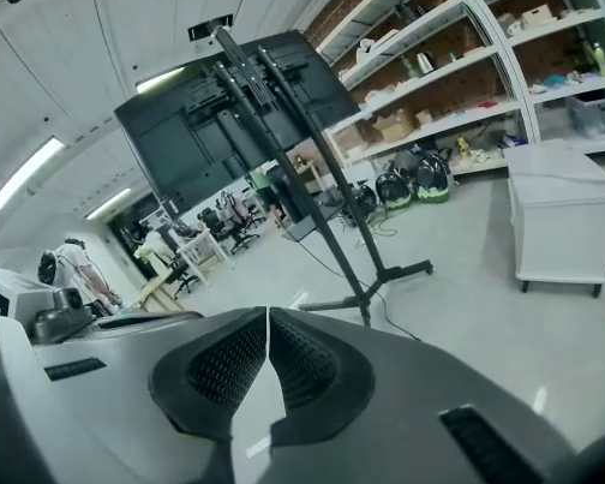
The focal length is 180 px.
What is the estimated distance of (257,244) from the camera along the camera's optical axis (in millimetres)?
3254

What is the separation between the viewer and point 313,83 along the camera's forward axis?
30.86 inches

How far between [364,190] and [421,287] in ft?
3.477

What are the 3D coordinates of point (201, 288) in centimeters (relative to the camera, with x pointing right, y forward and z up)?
(-165.0, 271.1, -81.8)

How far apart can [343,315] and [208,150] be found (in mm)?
1192

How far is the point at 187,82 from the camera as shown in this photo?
566mm

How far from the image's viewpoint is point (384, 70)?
1594 millimetres

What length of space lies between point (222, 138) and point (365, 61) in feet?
5.408

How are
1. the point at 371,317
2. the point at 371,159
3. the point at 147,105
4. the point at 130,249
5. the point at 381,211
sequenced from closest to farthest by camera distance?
the point at 147,105, the point at 371,317, the point at 381,211, the point at 371,159, the point at 130,249

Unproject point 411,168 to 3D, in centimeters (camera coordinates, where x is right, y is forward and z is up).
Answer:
(116.6, 172.8, 73.1)

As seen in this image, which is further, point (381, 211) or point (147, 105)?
point (381, 211)

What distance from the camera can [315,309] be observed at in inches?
46.08

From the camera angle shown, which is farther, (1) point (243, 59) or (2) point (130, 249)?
(2) point (130, 249)

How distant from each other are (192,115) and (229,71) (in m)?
0.270

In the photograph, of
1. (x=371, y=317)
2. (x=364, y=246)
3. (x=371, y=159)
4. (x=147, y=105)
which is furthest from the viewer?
(x=371, y=159)

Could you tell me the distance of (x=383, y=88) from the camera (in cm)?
176.7

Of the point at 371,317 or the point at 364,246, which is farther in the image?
the point at 364,246

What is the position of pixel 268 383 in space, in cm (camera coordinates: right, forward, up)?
(-16.8, 93.1, -83.7)

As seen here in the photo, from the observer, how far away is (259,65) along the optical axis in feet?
1.975

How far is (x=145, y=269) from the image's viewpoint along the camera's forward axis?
3978mm

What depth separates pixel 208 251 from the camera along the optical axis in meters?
3.391

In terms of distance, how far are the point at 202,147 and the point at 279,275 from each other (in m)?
1.513

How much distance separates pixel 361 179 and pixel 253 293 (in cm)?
245.1
